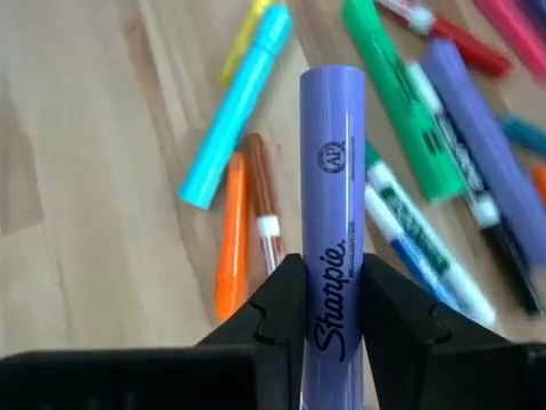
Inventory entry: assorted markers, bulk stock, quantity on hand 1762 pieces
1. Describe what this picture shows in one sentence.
A black gripper holds a purple Sharpie marker above a wooden surface scattered with markers of many colours.
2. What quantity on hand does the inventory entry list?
1762 pieces
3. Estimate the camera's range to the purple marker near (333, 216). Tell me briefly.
9.0 cm from the camera.
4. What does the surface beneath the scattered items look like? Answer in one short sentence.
It is light brown with a wood-grain pattern.
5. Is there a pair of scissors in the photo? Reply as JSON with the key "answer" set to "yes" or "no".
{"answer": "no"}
